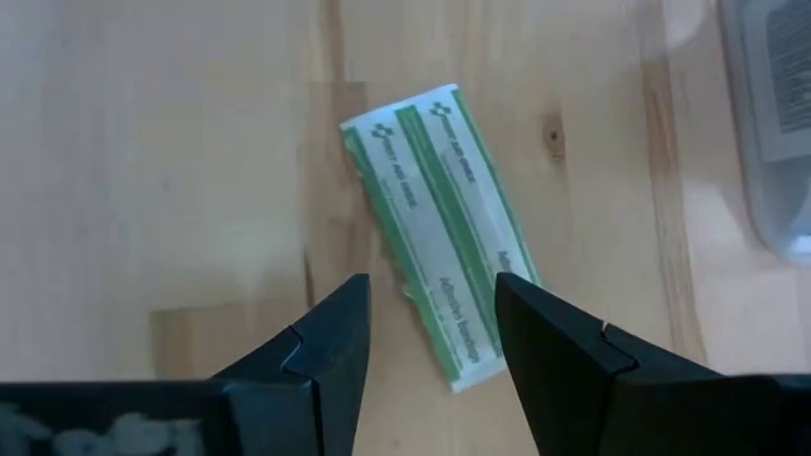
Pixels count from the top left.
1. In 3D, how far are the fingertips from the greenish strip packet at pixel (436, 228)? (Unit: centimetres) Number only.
2.6
